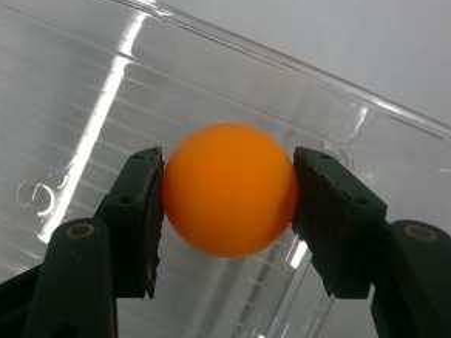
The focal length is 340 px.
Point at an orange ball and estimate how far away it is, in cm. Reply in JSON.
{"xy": [229, 179], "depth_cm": 7.8}
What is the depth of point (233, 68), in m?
0.154
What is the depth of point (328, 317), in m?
0.156
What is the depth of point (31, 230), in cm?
16.4
